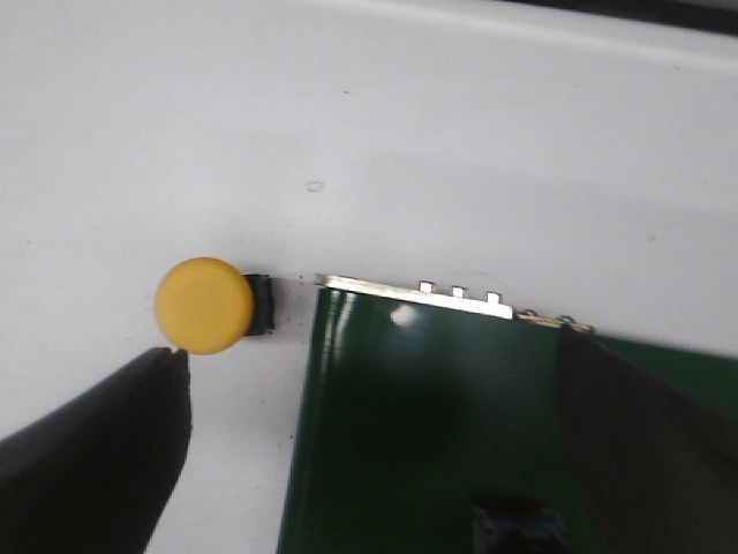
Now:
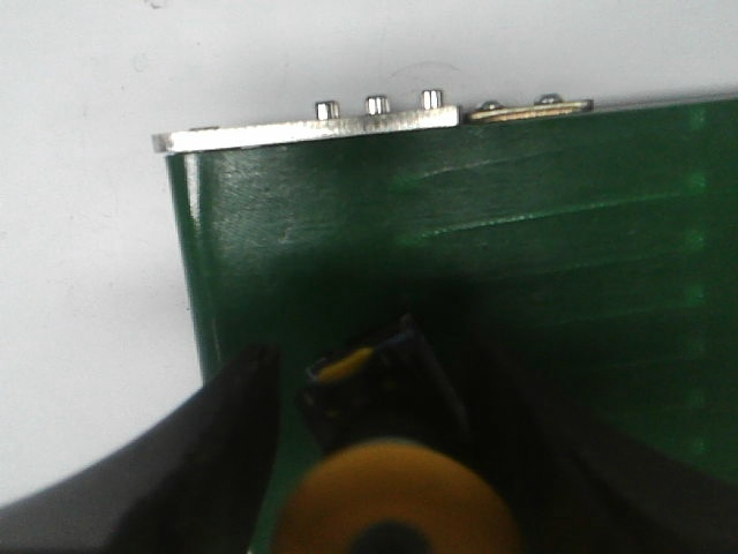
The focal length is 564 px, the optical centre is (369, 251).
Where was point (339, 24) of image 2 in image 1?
[428, 232]
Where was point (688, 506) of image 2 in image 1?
on the gripper
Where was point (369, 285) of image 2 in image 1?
[428, 407]
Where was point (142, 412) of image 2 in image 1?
[195, 477]
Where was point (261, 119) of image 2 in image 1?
[358, 278]
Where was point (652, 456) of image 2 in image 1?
on the gripper
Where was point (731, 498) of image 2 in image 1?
on the gripper
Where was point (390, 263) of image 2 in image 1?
[445, 395]
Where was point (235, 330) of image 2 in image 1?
[330, 415]
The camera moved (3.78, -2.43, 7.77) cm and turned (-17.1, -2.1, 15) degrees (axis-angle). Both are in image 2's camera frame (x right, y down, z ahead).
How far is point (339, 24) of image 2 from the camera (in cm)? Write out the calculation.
Same point in image 1: (428, 232)
Lens distortion: small
Without the rotation = (428, 232) rotated by (17.1, 2.1, -15) degrees = (423, 39)
Shift in x = 423 − 339 = 84 px
Pixels from centre = 423 − 369 = 54 px
Depth = (focal length × move right − pixels from centre × move ahead) / shift = (564 × 3.78 − 54 × 7.77) / 84 = (2131.92 − 419.58) / 84 = 1712.34 / 84 = 20.4 cm
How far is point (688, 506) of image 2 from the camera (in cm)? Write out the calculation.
Same point in image 1: it moves with the camera, so can't triangulate
Estimated depth ≈ 6.5 cm
